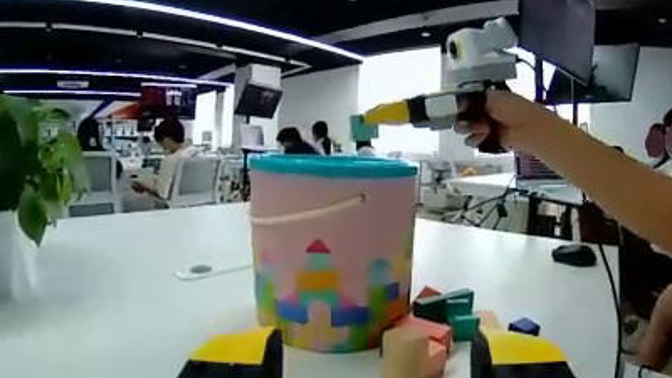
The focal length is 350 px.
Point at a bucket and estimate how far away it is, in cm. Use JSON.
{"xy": [331, 215], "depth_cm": 33.0}
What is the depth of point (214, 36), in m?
5.066
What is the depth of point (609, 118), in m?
3.597
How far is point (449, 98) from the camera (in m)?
0.359
